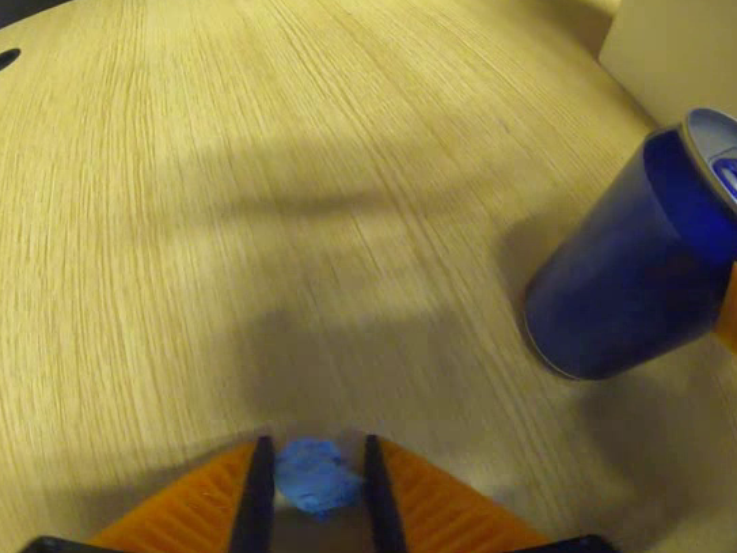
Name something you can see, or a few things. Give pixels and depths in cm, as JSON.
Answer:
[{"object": "small blue crumpled paper", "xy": [316, 477], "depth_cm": 12.9}, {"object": "wooden desktop", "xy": [197, 175], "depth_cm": 20.3}, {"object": "blue pop can", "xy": [652, 250], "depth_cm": 10.4}]

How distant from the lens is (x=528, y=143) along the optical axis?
236mm

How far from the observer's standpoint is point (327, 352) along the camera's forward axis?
168mm

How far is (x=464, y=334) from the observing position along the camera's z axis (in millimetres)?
177

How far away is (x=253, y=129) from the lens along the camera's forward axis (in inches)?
8.68

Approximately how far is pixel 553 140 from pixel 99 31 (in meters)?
0.376

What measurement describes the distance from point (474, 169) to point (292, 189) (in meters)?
0.096

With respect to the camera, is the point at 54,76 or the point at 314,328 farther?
the point at 54,76

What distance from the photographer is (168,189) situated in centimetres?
19.7

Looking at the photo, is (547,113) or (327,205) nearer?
(327,205)

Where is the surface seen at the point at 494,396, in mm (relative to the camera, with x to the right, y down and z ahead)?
(52, 55, 166)

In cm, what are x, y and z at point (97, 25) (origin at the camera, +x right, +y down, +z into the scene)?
(-23.9, -26.2, 27.5)

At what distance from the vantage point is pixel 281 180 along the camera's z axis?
206 mm

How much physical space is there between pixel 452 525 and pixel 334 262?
128mm

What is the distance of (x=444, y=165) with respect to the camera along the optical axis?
220mm

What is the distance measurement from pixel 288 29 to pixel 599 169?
24.5cm

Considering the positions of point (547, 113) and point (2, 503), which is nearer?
point (2, 503)

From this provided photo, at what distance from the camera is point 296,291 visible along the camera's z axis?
17.9cm
